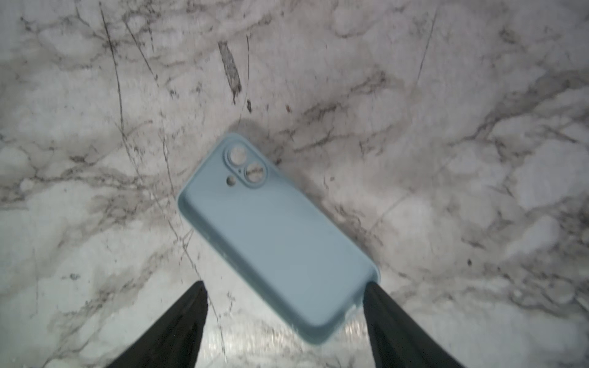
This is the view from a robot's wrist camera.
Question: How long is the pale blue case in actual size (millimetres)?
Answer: approx. 154 mm

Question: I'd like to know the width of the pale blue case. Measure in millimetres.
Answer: approx. 77 mm

